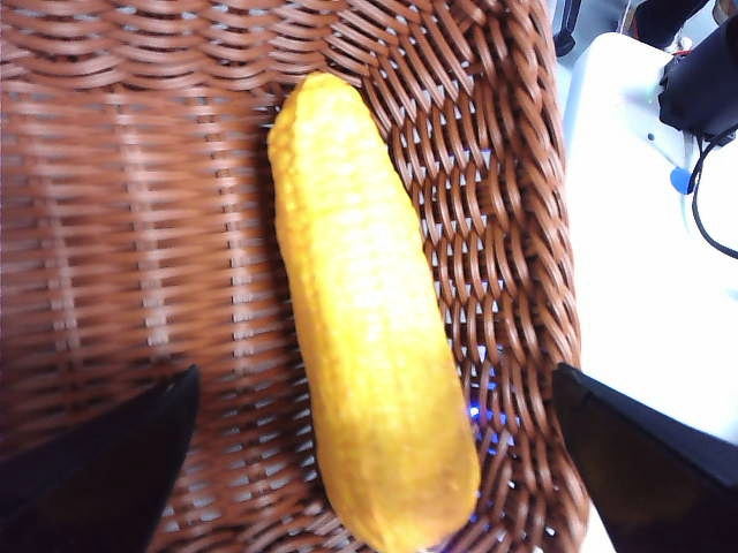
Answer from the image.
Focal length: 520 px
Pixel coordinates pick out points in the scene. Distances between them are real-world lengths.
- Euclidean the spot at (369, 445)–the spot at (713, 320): 29.4cm
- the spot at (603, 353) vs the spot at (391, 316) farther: the spot at (603, 353)
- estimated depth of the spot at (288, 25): 16.6cm
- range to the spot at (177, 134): 16.2cm
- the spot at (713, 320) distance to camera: 33.6cm
